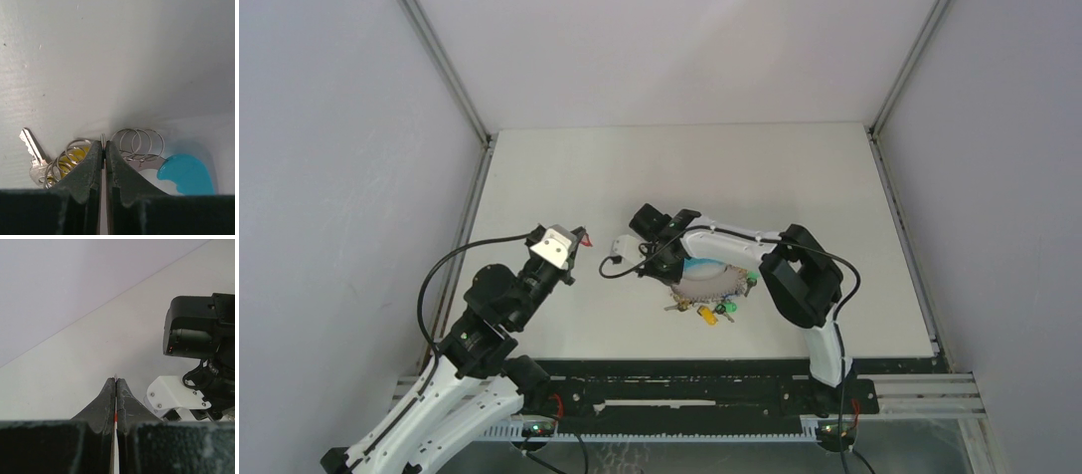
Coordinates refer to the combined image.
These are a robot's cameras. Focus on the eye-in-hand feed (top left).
### How far in the gripper's pointing direction does the small notched silver key @ [32, 150] lie beyond the fingertips? Report lengths in millimetres.
10

### In this wrist-cam shot, is the small notched silver key @ [32, 150] on the left or the right side of the fingers?
left

### Estimate how far the yellow tag @ [67, 161] sits to the left or right of the gripper tips. Report lengths in millimetres.
28 left

